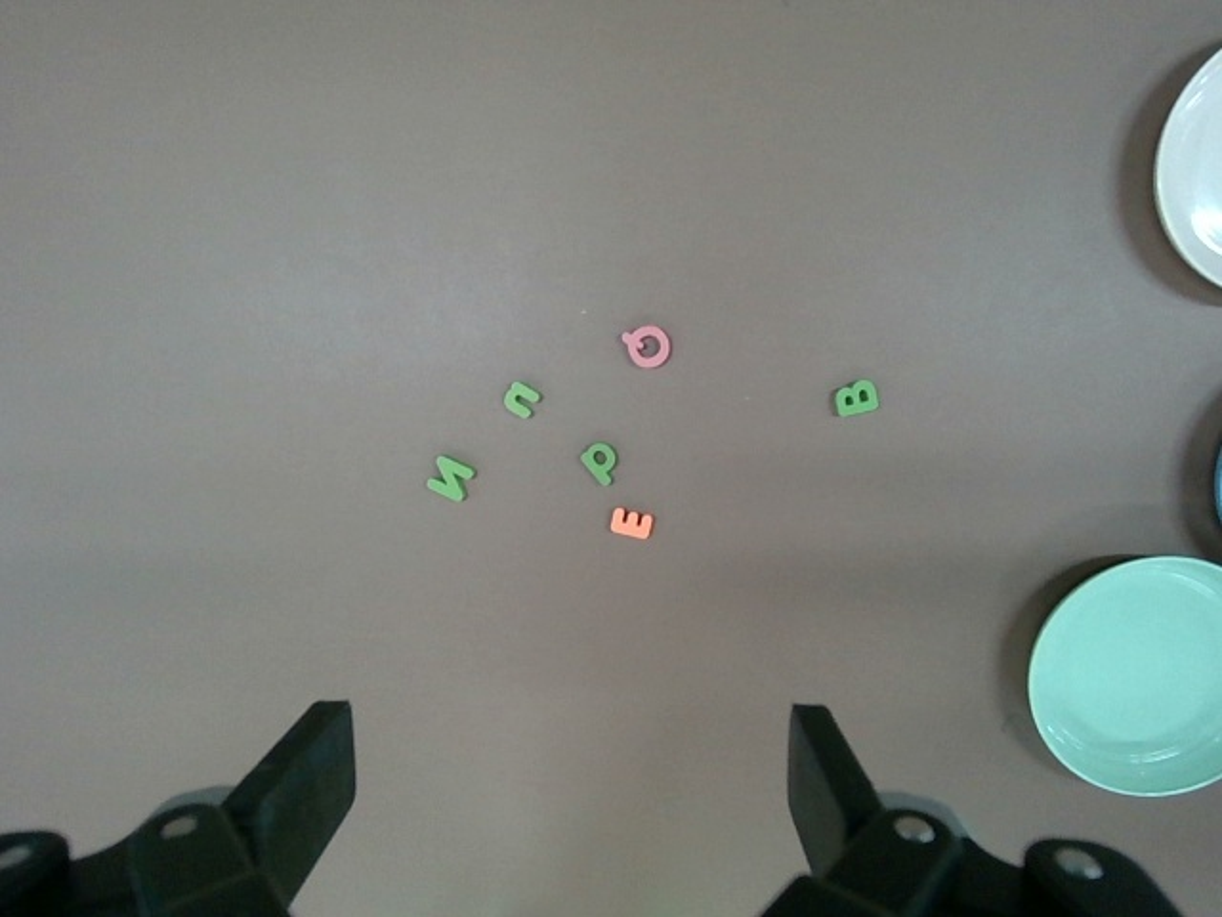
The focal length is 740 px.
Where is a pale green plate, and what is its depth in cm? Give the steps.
Pixel: (1127, 660)
Opposite edges: (1125, 562), (1125, 791)
Size in the image = 791 - 562 = 229 px
Physical size ≈ 18.9 cm
Depth = focal length * physical size / size in the image = 740 * 18.9 / 229 = 61.1 cm
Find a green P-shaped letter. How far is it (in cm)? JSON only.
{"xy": [600, 459], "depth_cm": 60.9}
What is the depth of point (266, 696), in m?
0.649
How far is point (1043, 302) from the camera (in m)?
0.576
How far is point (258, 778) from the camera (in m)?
0.119
